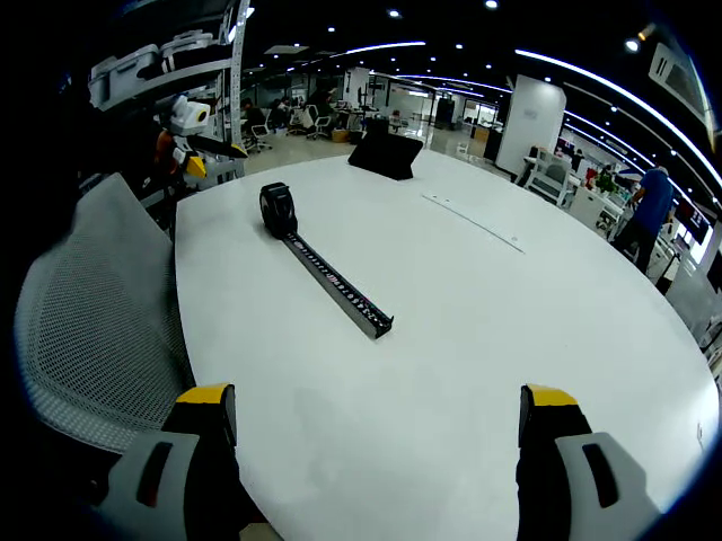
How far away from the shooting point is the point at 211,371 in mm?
208

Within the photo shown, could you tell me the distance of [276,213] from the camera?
0.363 meters

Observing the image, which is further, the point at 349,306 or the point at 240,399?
the point at 349,306

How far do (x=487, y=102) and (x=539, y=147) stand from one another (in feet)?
6.854

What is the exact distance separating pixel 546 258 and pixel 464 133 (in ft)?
20.790

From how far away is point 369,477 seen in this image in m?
0.153

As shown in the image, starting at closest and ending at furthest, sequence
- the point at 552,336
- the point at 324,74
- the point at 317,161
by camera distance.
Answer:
the point at 552,336, the point at 317,161, the point at 324,74

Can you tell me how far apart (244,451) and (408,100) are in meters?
6.841

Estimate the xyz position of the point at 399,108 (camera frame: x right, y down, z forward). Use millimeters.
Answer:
(782, -4339, 5063)

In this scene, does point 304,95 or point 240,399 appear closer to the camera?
point 240,399

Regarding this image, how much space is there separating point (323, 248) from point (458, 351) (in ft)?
0.841

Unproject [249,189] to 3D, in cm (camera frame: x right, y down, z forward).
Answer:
(-32.8, -23.7, 56.7)

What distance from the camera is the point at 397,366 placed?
240 millimetres

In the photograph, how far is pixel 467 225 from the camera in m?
0.490

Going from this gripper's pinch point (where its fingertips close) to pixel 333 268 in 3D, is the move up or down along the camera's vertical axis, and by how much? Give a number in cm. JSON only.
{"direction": "up", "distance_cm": 7.2}

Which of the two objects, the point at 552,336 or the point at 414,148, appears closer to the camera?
the point at 552,336

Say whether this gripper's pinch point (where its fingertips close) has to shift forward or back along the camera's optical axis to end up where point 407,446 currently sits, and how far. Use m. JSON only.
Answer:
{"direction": "forward", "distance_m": 0.051}

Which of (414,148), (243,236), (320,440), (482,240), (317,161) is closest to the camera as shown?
(320,440)

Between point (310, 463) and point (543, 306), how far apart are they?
0.396m

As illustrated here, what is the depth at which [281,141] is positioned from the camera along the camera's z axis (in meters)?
4.376

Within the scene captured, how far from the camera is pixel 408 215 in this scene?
0.493m

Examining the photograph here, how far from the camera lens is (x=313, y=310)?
288mm

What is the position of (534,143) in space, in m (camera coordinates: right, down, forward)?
(3.555, -2.869, 3.669)

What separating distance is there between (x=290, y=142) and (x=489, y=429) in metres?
5.374

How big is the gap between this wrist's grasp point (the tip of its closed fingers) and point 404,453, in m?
0.112

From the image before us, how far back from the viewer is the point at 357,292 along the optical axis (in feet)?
0.963

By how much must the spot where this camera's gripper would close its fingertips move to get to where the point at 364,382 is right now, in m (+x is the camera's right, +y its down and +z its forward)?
(-0.009, 0.046, 0.099)
